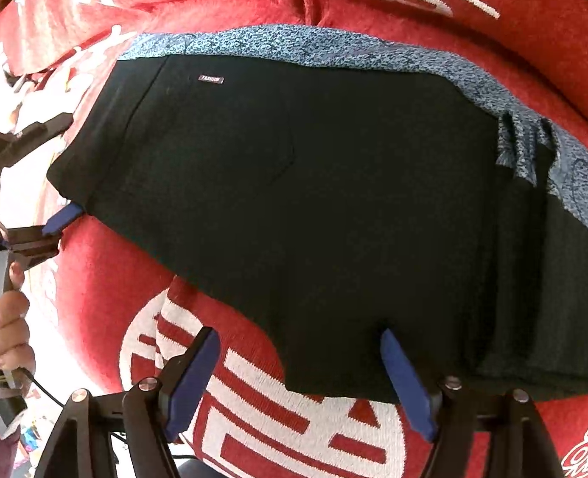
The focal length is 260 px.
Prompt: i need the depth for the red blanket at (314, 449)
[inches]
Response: approx. 4.8 inches

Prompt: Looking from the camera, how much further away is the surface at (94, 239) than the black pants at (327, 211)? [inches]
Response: approx. 2.0 inches

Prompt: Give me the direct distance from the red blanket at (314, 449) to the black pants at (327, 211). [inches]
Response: approx. 5.6 inches

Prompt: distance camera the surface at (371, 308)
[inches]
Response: approx. 4.7 inches

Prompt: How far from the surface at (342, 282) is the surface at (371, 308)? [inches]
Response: approx. 0.8 inches

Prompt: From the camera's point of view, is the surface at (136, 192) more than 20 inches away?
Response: no

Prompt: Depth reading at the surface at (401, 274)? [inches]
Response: approx. 4.6 inches

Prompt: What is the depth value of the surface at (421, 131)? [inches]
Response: approx. 4.6 inches

